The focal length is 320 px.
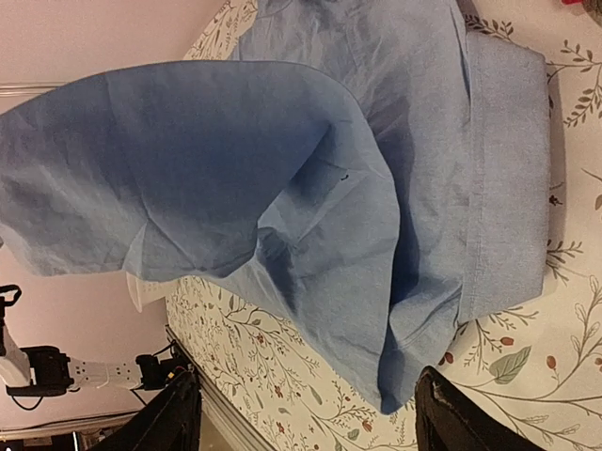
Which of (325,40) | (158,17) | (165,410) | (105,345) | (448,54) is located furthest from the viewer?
(105,345)

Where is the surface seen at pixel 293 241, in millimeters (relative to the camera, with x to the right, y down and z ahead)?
(-8, 16, 275)

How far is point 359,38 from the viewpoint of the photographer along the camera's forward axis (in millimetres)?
217

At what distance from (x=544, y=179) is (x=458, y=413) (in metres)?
0.11

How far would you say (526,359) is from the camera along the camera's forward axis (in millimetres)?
142

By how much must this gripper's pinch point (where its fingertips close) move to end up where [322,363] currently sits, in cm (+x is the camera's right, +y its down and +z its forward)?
(1.7, 8.4, 20.0)

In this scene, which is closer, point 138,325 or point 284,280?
point 284,280

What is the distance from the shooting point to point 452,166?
0.17m

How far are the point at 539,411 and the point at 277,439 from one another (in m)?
0.37

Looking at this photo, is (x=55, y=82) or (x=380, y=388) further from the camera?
(x=55, y=82)

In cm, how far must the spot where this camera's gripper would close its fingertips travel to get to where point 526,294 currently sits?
11.1

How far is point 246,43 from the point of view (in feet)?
1.25

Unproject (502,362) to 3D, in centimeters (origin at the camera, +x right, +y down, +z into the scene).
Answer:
(11.9, 8.3, 15.4)

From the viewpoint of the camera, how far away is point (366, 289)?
203mm

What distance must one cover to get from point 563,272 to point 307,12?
0.30 metres

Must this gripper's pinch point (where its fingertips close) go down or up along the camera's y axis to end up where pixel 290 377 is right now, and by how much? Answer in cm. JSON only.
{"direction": "down", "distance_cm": 12.5}

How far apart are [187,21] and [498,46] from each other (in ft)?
1.96

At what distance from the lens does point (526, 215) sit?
12.2 cm

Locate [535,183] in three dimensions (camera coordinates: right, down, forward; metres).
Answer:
(0.105, -0.018, 0.118)

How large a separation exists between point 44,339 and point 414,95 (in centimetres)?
105.0

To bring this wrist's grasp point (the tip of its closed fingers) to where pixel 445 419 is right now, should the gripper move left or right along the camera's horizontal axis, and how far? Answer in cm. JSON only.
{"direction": "right", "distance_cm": 3.7}

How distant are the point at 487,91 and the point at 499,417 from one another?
0.632 ft

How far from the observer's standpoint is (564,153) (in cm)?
12.3

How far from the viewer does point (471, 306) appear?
144 mm

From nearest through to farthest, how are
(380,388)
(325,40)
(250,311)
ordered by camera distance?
(380,388) < (325,40) < (250,311)

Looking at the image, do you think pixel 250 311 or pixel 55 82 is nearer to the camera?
pixel 250 311

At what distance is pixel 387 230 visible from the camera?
0.647 feet
